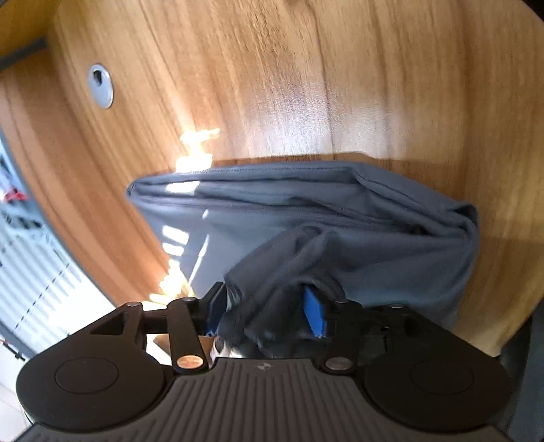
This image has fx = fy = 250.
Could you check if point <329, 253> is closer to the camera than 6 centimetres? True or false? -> false
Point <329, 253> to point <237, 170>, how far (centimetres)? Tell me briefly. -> 9.7 centimetres or so.
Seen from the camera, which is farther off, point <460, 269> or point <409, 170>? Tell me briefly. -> point <409, 170>
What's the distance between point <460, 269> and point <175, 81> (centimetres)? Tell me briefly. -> ~23.1 centimetres
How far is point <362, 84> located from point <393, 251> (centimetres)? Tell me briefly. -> It's about 9.1 centimetres.
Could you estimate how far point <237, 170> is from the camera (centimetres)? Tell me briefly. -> Maybe 19.1 centimetres.
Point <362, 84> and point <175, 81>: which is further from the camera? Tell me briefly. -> My answer is point <175, 81>.
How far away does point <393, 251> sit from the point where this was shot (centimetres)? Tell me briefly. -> 12.1 centimetres.
